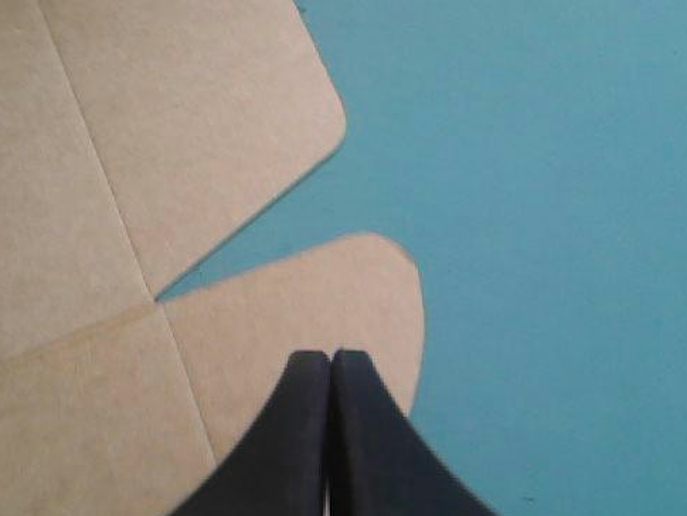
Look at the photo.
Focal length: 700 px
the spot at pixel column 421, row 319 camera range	26.4cm
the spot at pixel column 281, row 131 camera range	27.3cm
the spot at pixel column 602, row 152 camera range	29.4cm
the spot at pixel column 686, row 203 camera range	29.3cm
